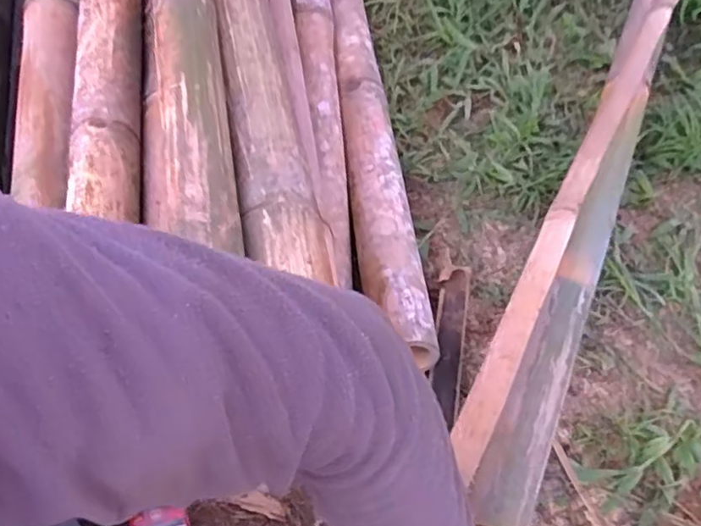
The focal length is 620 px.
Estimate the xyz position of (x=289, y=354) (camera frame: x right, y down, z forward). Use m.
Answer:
(-0.023, 0.034, 0.222)

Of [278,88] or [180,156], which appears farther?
[278,88]

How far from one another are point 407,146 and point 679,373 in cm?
46.6

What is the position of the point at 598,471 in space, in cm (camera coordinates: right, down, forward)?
(26.1, 22.5, 66.4)

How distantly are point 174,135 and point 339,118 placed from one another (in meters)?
0.332

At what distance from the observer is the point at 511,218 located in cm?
87.3

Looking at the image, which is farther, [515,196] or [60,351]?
[515,196]

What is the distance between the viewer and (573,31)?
1.128m

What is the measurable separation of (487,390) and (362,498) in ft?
0.913

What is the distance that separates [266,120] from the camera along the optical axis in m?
0.634

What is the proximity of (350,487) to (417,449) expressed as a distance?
1.37 inches

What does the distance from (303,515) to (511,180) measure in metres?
0.530

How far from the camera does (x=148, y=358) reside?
0.176 metres

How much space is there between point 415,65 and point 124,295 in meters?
0.936

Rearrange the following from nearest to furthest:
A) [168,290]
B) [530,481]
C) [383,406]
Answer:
1. [168,290]
2. [383,406]
3. [530,481]

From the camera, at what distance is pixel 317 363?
0.232 meters

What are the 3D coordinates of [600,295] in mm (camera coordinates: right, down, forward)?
(301, 46, 797)

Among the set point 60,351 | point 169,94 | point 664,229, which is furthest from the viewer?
point 664,229

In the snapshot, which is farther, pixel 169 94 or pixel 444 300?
pixel 444 300

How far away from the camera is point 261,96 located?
658 millimetres

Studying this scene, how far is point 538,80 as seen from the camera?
3.419 ft

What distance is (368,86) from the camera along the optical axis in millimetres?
899

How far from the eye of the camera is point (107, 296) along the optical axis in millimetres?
170
